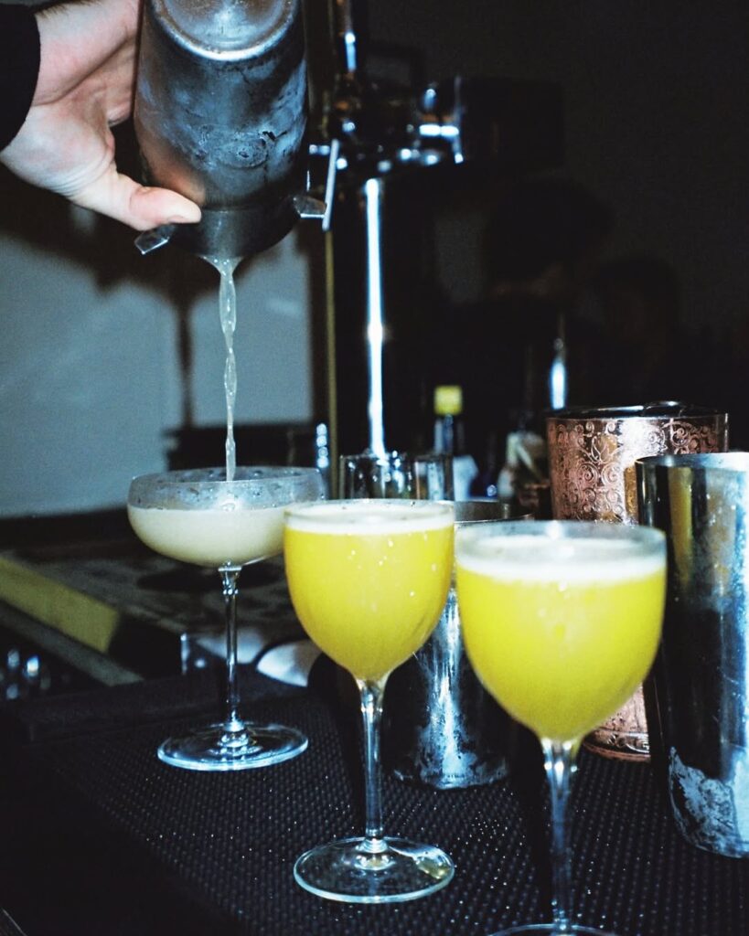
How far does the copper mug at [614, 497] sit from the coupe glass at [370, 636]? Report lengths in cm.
approx 13.6 cm
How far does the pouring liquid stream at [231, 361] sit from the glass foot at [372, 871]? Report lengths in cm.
approx 35.6 cm
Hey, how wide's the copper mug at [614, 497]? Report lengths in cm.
Just about 8.0 cm.
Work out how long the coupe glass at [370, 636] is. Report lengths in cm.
Somewhere around 16.0 cm.
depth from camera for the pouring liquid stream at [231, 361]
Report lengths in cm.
Maybe 91.1 cm.
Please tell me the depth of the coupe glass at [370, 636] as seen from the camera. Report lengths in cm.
Around 66.3 cm.
